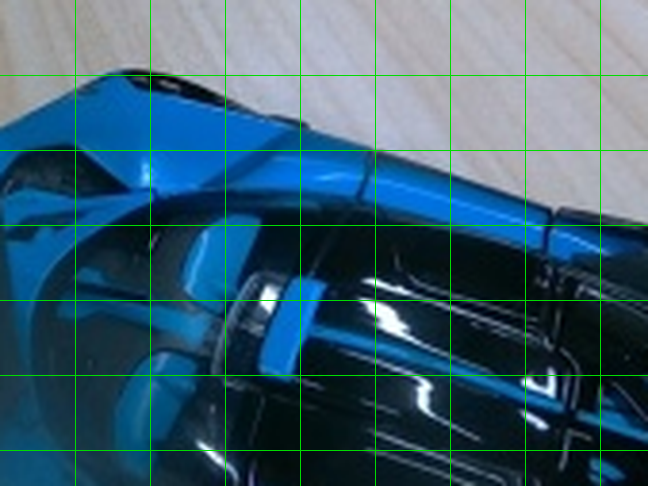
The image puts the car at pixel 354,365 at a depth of 8.0 cm.
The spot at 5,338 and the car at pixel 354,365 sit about 3.4 cm from each other.
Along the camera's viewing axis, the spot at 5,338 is 8.3 cm out.
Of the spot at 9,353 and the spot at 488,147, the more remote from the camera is the spot at 488,147.
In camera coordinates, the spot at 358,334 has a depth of 8.2 cm.
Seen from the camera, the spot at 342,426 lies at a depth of 7.8 cm.
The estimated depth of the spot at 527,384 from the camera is 7.9 cm.
